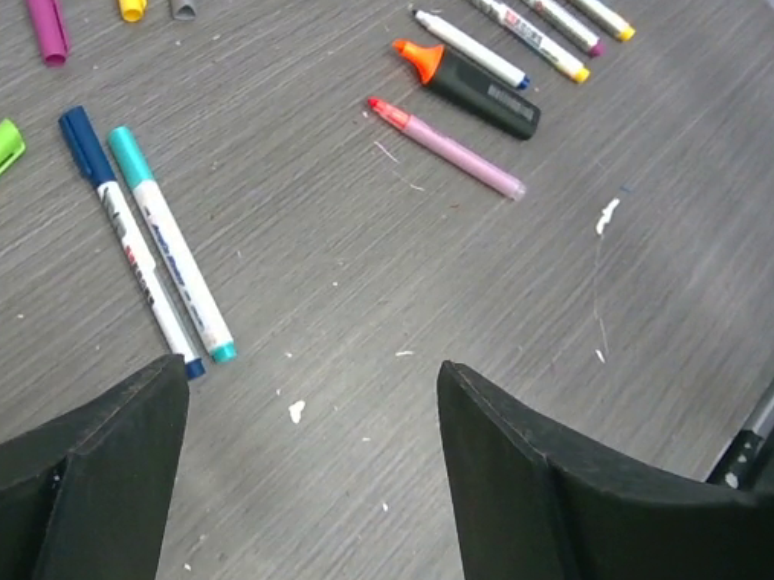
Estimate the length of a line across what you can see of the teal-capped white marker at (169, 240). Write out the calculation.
Actual size ≈ 12.3 cm
Endpoints: (115, 128), (227, 360)
Size in pixels = sqrt((227 - 115)^2 + (360 - 128)^2) = 258 px
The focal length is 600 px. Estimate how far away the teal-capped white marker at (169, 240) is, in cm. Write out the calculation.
Depth = focal length * actual size / size in pixels = 600 * 12.3 / 258 = 28.6 cm
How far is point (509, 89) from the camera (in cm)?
35.9
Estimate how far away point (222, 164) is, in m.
0.306
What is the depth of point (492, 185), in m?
0.349
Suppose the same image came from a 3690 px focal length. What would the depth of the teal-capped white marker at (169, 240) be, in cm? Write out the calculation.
Depth = focal length * actual size / size in pixels = 3690 * 12.3 / 258 = 175.9 cm
